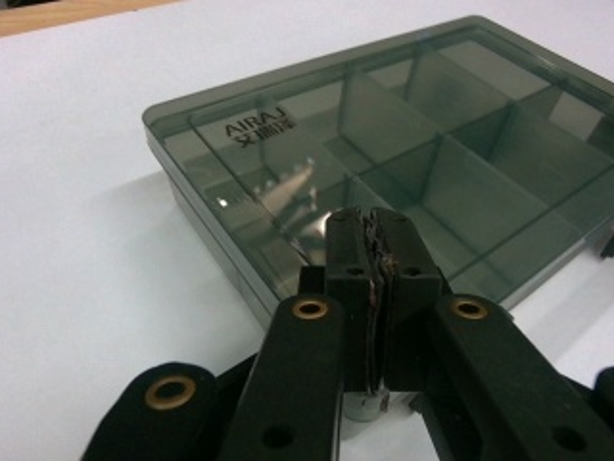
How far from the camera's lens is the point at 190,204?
0.152 meters

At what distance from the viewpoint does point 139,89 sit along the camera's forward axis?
0.817 ft

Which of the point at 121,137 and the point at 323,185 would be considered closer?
the point at 323,185

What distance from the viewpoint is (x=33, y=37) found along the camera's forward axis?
0.925 ft

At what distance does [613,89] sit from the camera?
19.2 centimetres

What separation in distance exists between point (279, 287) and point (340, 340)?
2.10 inches

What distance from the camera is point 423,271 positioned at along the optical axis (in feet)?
0.249

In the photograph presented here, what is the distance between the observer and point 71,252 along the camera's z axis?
0.562 ft

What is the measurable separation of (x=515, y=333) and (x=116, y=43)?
0.306m

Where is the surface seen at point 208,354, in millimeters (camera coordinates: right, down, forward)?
(-34, 43, 146)

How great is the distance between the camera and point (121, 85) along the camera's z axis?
251 mm

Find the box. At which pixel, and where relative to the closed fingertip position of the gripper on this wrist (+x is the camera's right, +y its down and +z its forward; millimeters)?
[417, 164], offset (31, -35, 58)

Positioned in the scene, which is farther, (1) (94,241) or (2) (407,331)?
(1) (94,241)

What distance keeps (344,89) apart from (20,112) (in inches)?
6.86

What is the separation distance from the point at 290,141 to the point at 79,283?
97mm

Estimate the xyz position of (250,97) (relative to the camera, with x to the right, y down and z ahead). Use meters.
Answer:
(-0.024, -0.057, 0.180)

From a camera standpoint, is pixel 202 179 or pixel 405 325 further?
pixel 202 179

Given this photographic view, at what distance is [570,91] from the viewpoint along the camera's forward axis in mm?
204
